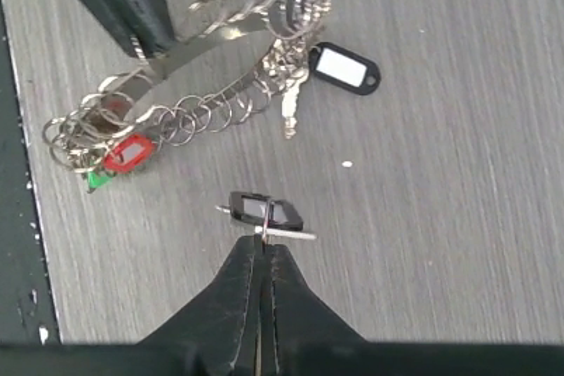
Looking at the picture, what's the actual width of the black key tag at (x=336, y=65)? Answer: 2.1 centimetres
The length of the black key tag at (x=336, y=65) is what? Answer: 4.6 centimetres
